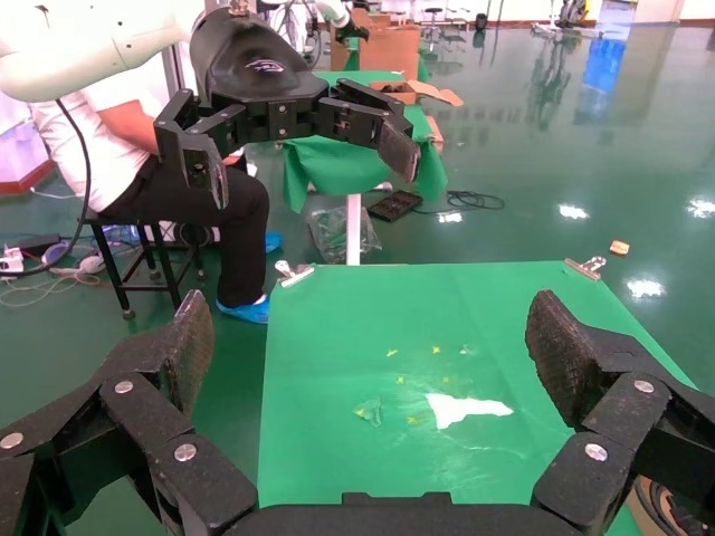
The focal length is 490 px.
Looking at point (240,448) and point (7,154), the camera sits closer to point (240,448).
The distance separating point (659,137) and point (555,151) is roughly 0.88 m.
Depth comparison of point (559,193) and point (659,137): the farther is point (659,137).
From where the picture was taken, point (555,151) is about 3.49 m away.
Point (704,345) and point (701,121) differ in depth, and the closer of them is point (704,345).
